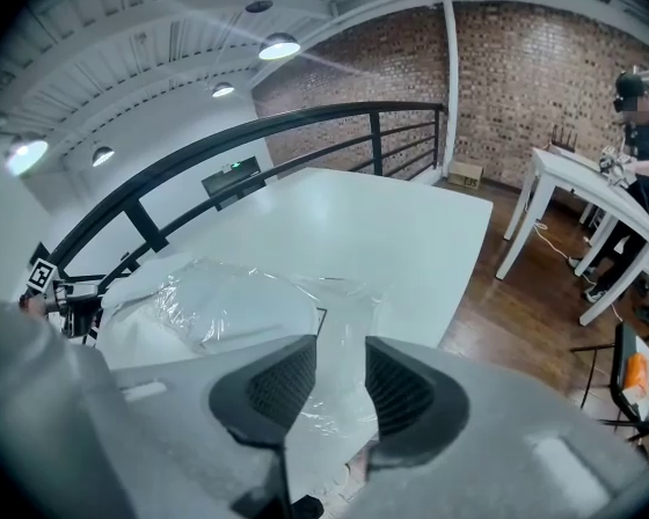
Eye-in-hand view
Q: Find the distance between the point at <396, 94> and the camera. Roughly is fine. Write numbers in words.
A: One hundred seventy-three centimetres.
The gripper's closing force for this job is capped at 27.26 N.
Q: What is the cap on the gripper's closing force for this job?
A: The closing force is capped at 27.26 N.
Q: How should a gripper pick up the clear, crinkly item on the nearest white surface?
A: Pinch a loose fold gently
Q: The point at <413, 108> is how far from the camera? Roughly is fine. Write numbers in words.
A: One hundred fourteen centimetres.
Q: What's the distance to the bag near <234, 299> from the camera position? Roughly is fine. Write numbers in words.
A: Twenty-two centimetres.
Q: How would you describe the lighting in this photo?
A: The room is brightly lit, with glare from the hanging ceiling lamps.
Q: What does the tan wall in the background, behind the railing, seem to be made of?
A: Brick
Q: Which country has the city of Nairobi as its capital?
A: Kenya
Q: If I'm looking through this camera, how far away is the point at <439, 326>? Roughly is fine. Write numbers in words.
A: Fourteen centimetres.
